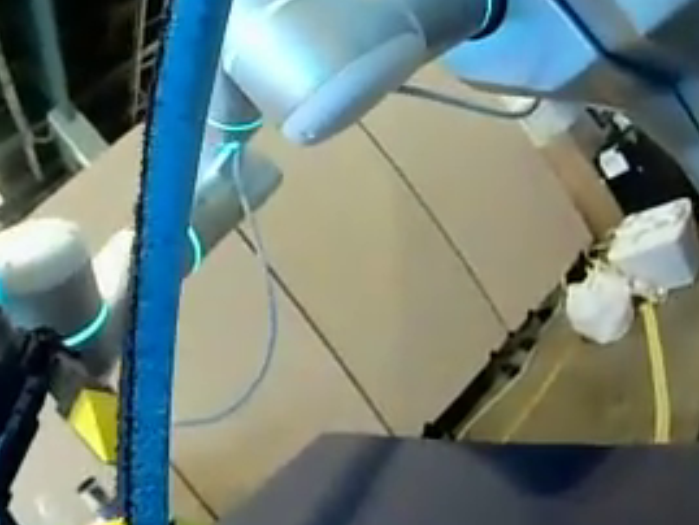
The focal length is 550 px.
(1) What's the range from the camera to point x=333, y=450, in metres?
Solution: 0.94 meters
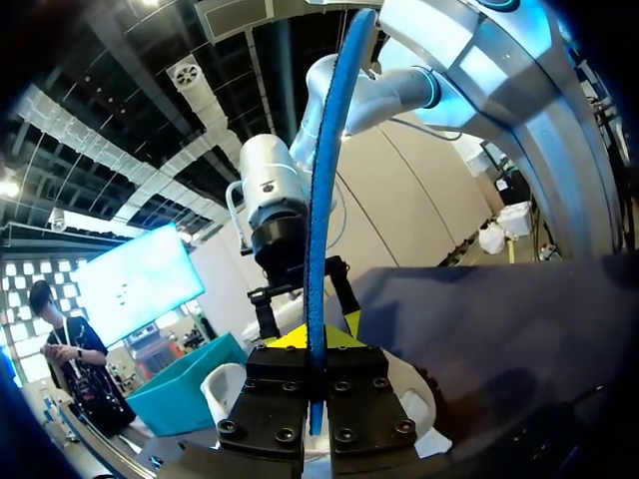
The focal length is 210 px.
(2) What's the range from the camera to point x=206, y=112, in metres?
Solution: 3.36 meters
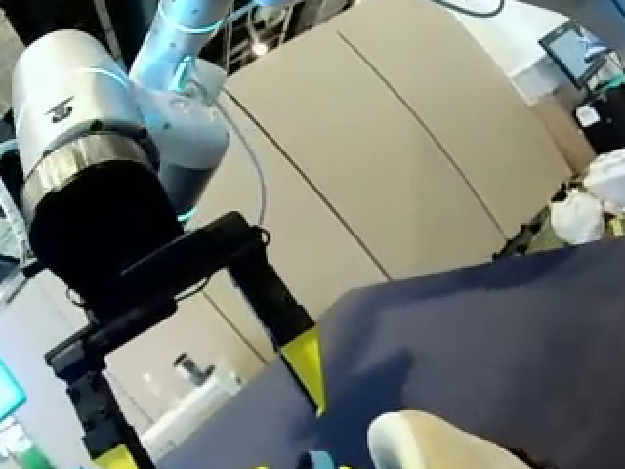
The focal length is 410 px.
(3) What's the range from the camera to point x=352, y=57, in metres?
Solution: 2.35 meters
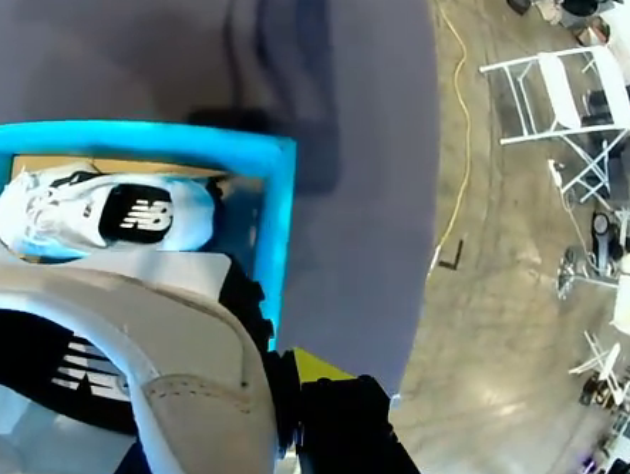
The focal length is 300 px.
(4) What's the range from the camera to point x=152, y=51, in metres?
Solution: 0.29 meters
